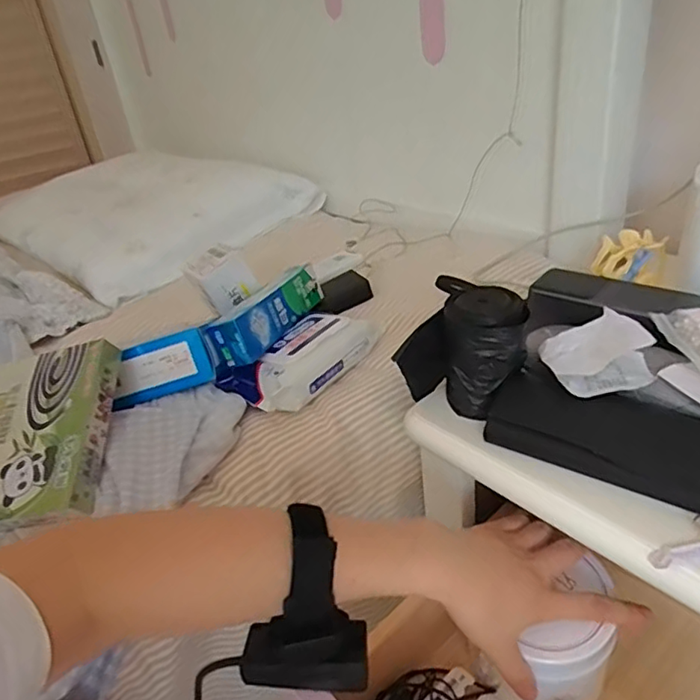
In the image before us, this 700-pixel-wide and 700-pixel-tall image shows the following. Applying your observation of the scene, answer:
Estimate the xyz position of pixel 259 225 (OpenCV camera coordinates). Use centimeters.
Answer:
(-15.6, -21.6, 97.8)

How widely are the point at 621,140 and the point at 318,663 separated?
56.9cm

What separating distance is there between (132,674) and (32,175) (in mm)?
2273

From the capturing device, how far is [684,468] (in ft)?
1.486

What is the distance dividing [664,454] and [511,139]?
35.7 centimetres

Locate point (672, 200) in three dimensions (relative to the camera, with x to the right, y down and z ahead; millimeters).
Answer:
(323, -150, 565)

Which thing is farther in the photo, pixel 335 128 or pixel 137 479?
pixel 335 128

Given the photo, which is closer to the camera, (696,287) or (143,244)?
(696,287)

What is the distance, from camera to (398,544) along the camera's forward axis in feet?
1.061

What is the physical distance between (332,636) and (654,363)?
0.283 metres

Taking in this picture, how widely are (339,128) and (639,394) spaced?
75.3cm

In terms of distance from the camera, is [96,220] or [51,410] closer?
[51,410]

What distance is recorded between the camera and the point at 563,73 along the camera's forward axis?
594mm

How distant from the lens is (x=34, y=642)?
0.222m

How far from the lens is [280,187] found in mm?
1011

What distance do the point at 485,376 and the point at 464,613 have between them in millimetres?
161

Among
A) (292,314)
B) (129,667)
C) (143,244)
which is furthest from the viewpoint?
(143,244)

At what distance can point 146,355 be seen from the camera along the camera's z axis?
1.684ft

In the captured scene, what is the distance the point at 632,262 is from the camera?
54.7 centimetres

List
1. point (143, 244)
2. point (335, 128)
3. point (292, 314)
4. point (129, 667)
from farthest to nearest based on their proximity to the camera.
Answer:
point (335, 128)
point (143, 244)
point (292, 314)
point (129, 667)

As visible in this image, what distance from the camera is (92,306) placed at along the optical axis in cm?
78.6

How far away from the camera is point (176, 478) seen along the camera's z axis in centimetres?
44.0

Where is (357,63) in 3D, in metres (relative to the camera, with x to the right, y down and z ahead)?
(0.013, -0.458, 0.902)
